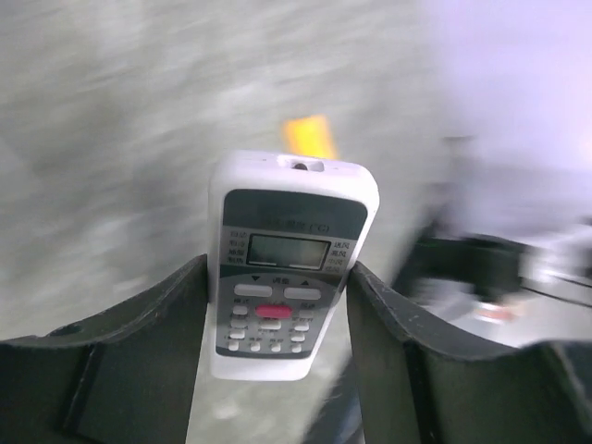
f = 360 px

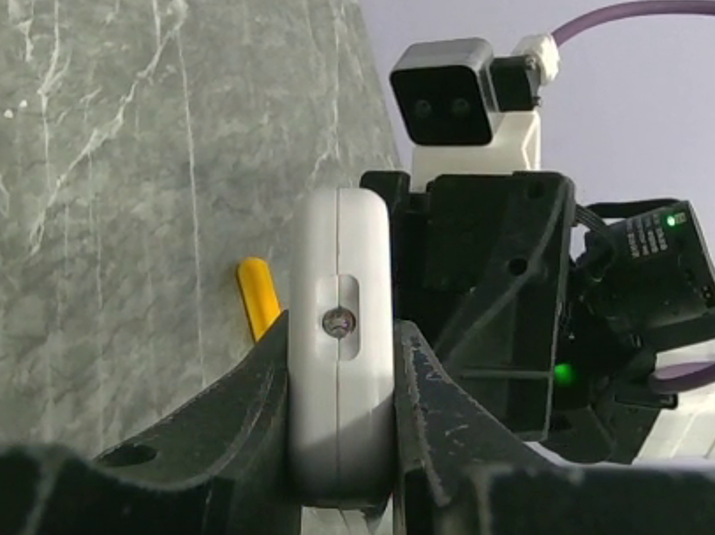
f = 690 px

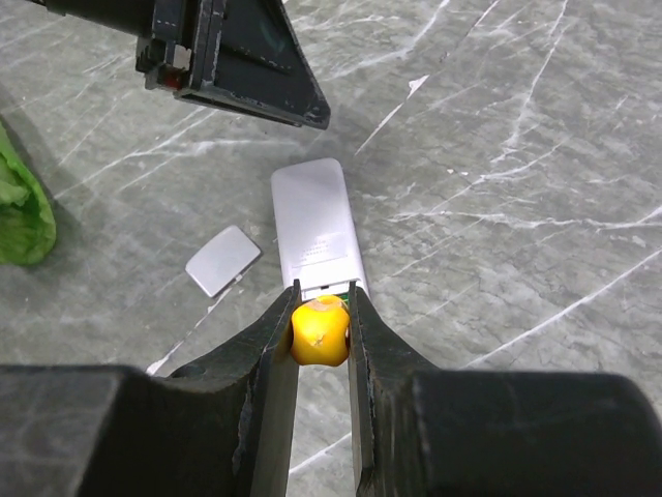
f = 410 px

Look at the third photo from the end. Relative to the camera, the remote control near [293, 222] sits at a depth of 4.6 inches.
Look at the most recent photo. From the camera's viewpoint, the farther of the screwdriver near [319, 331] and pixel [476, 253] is pixel [476, 253].
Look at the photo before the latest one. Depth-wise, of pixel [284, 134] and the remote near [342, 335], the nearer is the remote near [342, 335].
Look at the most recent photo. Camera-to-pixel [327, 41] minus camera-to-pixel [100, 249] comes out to 2.3 inches.
